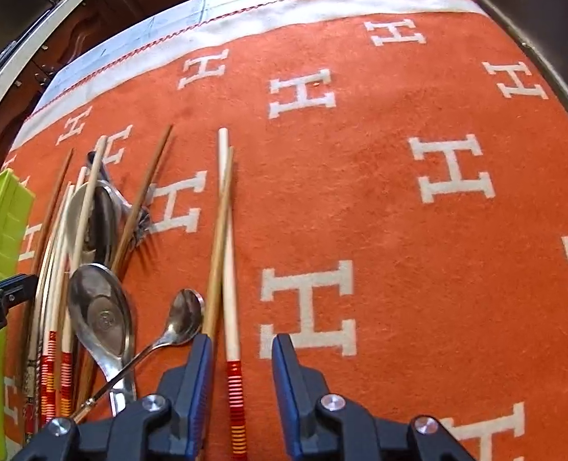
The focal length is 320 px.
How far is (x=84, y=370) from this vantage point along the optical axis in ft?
0.498

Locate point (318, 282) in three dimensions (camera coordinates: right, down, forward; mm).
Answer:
(17, 25, 150)

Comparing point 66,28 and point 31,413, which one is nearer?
point 31,413

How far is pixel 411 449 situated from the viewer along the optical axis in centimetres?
6.3

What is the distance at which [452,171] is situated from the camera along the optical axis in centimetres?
15.6

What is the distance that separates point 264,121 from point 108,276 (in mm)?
141

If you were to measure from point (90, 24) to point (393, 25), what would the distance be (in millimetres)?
824

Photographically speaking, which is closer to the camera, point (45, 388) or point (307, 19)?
point (45, 388)

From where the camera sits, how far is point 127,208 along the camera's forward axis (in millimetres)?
194

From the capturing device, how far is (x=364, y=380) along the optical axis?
0.125 m

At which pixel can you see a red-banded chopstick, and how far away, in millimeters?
(233, 319), 148 millimeters

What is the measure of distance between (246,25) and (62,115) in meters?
0.262

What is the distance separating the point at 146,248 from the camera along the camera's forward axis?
0.185m

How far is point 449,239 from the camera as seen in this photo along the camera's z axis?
0.142 m

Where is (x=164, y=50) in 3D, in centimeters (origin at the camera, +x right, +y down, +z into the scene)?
(-12.8, -21.2, 29.9)

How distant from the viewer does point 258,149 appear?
7.66 inches

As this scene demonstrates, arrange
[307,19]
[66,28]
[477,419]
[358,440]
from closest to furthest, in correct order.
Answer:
[358,440]
[477,419]
[307,19]
[66,28]

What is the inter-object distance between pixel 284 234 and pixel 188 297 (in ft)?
0.198
